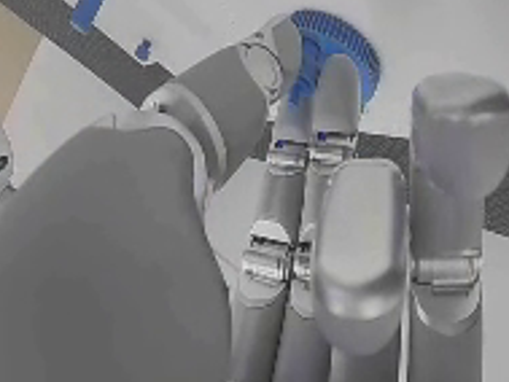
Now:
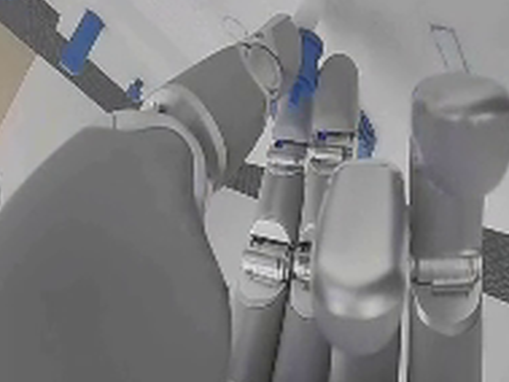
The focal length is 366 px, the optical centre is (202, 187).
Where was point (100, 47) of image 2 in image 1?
[108, 7]
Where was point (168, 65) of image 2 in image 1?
[174, 22]
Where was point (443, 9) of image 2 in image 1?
out of view
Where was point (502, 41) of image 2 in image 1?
out of view
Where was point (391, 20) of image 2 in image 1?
out of view
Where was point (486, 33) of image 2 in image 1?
out of view
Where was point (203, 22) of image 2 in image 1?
out of view
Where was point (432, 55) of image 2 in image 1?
out of view
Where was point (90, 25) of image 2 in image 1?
out of view
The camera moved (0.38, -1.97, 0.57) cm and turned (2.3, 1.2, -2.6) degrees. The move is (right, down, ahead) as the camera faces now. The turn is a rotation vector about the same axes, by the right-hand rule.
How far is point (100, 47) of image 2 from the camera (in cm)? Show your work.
Same point in image 1: (108, 7)
Lens distortion: too large to triangulate
Depth ≈ 29.1 cm
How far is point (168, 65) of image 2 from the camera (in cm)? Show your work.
Same point in image 1: (174, 22)
Lens distortion: too large to triangulate
Depth ≈ 24.2 cm
